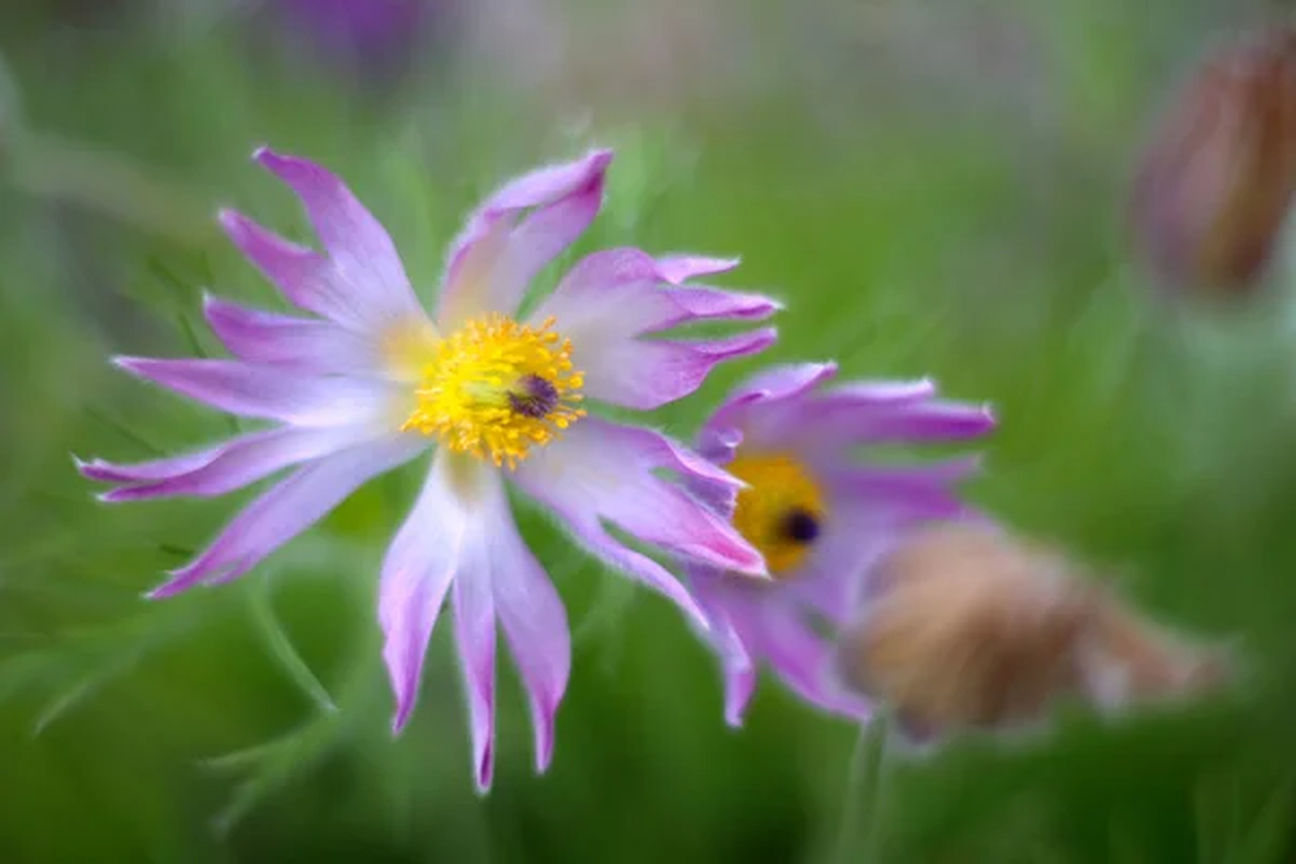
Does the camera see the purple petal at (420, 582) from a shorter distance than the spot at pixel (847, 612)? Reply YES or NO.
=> YES.
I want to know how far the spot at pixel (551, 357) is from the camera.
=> Around 24.8cm.
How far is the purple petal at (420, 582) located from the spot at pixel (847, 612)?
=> Around 6.2cm.
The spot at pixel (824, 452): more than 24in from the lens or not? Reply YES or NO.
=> NO.
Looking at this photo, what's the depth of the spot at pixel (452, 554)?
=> Around 23.7cm.
